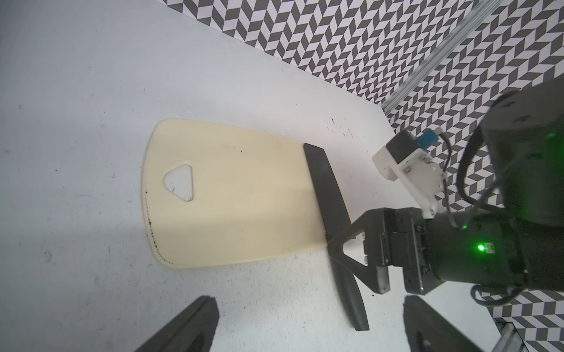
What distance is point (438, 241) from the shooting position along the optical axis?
0.562ft

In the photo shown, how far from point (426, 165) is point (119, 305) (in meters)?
0.30

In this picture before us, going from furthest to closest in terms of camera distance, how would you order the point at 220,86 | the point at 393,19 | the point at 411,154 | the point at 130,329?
the point at 393,19 > the point at 220,86 > the point at 411,154 > the point at 130,329

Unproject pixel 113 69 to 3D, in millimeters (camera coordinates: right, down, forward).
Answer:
(-237, -140, 266)

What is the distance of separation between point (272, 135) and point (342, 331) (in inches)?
12.03

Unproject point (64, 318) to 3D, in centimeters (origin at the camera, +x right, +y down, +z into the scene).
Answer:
(-16.9, 9.7, 14.8)

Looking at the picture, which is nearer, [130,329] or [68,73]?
[130,329]

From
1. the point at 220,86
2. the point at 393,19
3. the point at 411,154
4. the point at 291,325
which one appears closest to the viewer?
the point at 411,154

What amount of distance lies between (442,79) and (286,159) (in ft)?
2.21

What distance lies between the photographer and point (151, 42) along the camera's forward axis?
32.7 centimetres

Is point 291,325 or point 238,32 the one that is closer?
point 291,325

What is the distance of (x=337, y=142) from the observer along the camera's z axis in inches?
19.31

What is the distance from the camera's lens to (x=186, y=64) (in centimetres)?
34.5

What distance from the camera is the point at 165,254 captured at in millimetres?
197

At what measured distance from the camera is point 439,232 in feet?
0.56

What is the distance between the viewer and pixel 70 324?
148 millimetres

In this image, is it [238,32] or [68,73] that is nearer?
[68,73]

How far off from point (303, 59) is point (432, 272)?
1.905 ft

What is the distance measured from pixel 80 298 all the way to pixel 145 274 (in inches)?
1.68

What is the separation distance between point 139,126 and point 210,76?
0.17 meters

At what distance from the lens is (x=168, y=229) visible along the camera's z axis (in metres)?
0.21

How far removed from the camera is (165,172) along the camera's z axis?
0.23 metres

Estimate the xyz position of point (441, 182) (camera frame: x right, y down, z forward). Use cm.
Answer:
(14.6, 0.3, 18.8)
